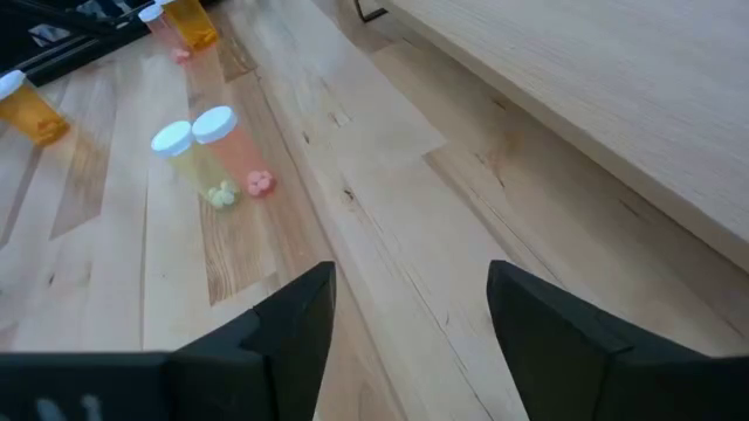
Input: What vertical jog, in the gripper frame, puts the fingertips in line with the yellowish bottle located at (185, 153) in m?
Output: Nudge it 0.007 metres up.
Input: Give the lateral move that would center the gripper on the pink medicine bottle located at (219, 133). Report lengths in m.
Output: Just about 0.105 metres to the left.
Input: What is the projected distance from the fingertips to the yellowish bottle located at (185, 153) along the approach direction in m?
Output: 0.135 metres ahead.
